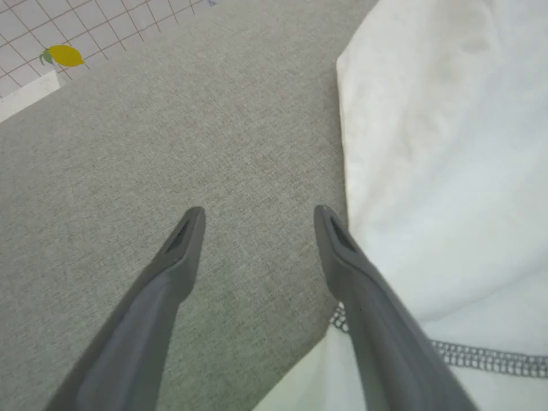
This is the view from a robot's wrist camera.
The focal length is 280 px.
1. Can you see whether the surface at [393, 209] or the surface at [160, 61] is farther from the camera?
The surface at [160, 61].
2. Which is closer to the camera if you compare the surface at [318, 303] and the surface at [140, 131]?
The surface at [318, 303].
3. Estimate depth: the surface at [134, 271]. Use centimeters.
12.8 centimeters.
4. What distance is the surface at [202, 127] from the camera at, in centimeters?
16.2 centimeters.
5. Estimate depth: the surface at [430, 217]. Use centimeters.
13.1 centimeters.
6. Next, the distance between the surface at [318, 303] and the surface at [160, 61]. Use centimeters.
19.3 centimeters.
